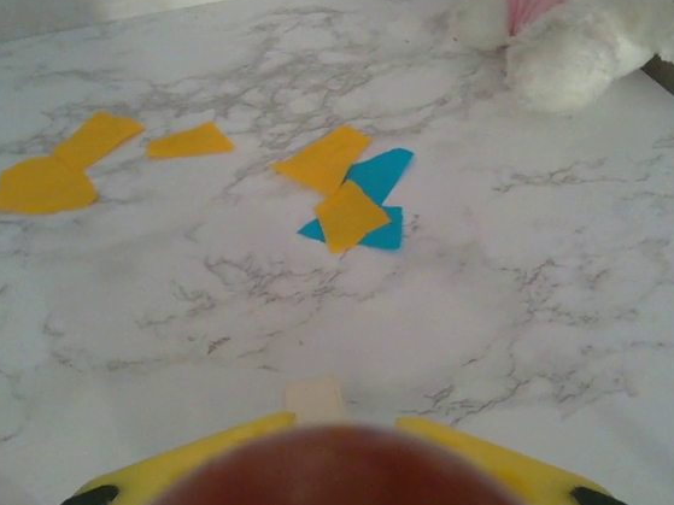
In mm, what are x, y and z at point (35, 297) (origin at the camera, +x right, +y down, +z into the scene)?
(-190, 28, 298)

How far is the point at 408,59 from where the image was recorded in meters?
0.441

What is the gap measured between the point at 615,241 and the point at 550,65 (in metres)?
0.125

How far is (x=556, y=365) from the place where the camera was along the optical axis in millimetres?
267

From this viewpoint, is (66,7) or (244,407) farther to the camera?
(66,7)

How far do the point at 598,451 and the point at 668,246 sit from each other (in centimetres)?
15.7

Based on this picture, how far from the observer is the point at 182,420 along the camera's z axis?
25.3cm

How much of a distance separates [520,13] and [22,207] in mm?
427

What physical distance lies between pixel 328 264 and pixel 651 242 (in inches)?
8.61

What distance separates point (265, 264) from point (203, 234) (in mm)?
52

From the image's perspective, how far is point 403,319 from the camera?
0.285 m

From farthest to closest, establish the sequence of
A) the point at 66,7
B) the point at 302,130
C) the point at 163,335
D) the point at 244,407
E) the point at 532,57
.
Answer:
the point at 66,7, the point at 302,130, the point at 532,57, the point at 163,335, the point at 244,407

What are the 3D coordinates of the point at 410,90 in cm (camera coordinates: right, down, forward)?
(6.4, -14.1, 41.3)

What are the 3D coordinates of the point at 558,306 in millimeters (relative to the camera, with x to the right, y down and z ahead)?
(136, 33, 289)

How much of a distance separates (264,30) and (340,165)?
0.205 meters

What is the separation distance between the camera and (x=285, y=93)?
0.413 metres

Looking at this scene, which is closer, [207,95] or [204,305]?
[204,305]

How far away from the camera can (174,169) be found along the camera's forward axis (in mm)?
362

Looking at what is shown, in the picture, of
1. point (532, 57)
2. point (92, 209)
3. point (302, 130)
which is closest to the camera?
point (532, 57)

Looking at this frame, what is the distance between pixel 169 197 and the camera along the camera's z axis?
1.135 feet

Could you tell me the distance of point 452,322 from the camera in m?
0.284

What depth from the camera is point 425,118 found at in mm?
392

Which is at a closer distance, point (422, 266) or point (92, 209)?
point (422, 266)
